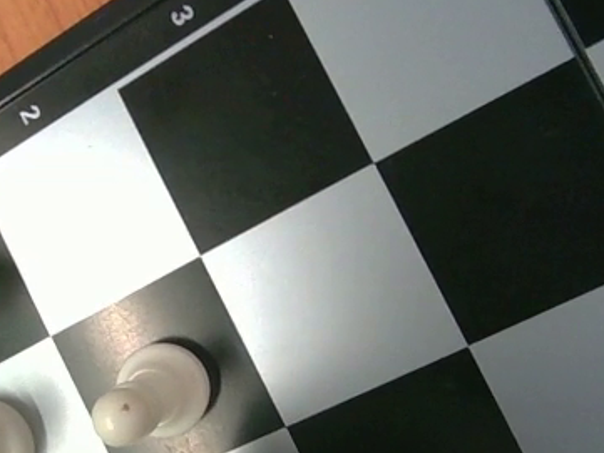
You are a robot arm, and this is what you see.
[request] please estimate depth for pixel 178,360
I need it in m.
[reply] 0.103 metres
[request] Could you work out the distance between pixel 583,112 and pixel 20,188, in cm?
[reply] 9.1 centimetres
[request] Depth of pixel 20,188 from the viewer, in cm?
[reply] 11.2 centimetres
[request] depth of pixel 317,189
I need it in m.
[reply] 0.105 metres
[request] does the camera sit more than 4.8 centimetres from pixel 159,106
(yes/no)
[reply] Yes
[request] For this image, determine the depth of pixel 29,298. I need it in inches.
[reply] 4.4 inches
